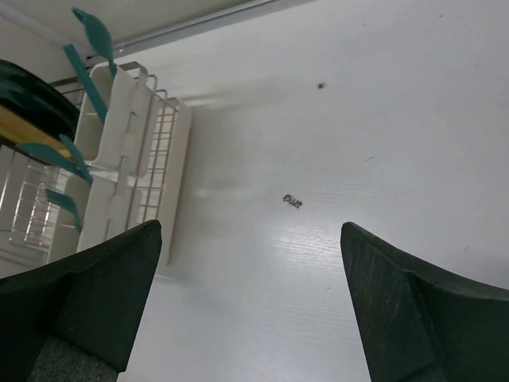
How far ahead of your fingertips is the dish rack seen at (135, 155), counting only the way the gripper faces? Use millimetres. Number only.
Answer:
222
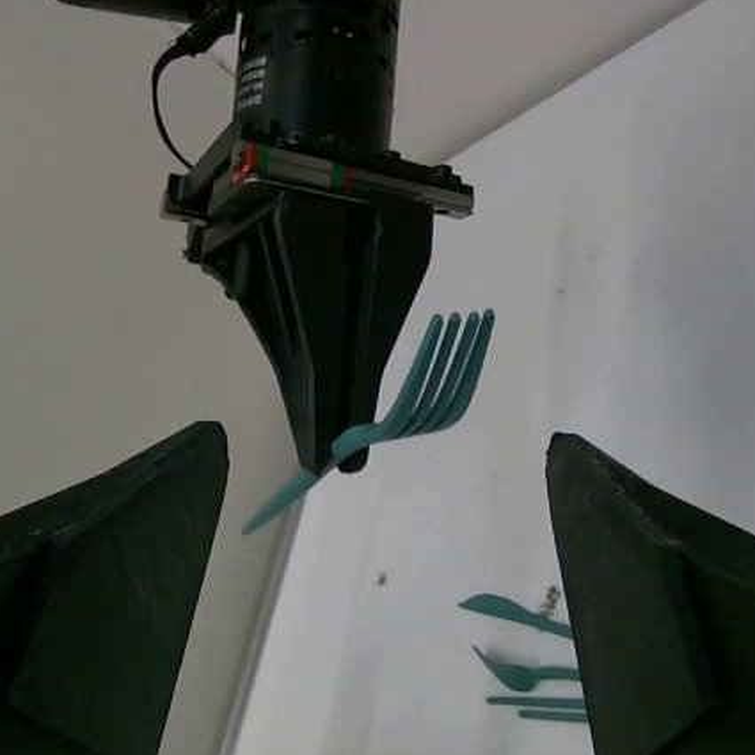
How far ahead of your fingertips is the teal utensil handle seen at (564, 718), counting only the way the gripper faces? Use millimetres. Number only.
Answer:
16
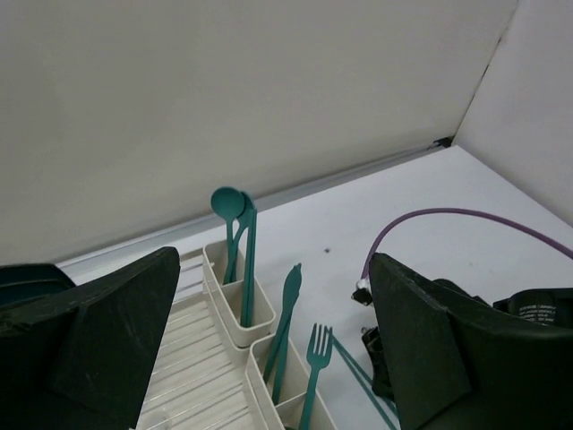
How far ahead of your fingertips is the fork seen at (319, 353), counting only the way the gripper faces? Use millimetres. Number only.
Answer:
30
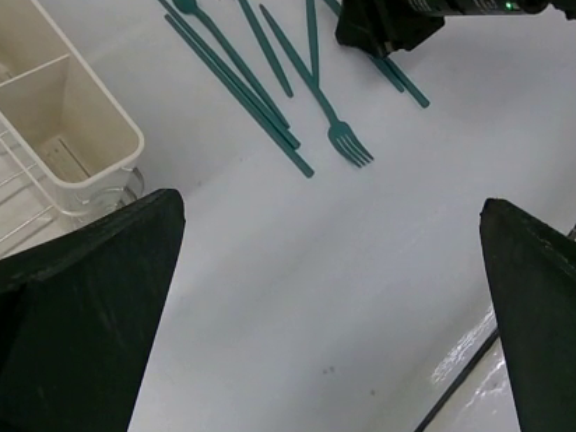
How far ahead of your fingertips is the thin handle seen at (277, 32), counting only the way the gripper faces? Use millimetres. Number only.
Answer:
315
